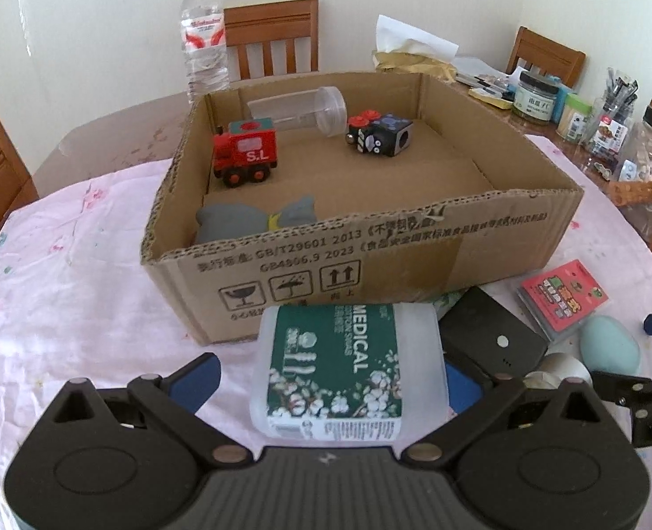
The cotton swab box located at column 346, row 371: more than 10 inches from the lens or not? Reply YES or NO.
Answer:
NO
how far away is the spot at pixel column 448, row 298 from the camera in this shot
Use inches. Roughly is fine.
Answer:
8
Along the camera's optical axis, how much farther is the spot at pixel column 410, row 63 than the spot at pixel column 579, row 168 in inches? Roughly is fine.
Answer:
3
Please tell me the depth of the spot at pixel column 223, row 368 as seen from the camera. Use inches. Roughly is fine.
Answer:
7
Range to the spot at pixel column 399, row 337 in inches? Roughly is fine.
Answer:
5
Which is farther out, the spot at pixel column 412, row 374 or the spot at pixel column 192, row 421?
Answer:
spot at pixel column 412, row 374
